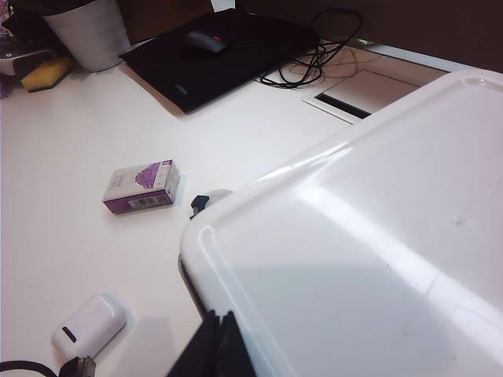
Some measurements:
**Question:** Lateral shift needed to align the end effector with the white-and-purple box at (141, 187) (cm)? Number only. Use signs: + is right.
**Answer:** -12.6

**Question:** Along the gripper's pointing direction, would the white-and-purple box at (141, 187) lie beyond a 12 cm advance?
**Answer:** yes

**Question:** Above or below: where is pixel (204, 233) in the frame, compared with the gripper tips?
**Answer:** above

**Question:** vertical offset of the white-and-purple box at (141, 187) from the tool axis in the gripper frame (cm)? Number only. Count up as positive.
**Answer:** -12.8

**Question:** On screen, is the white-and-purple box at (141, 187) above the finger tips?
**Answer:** yes

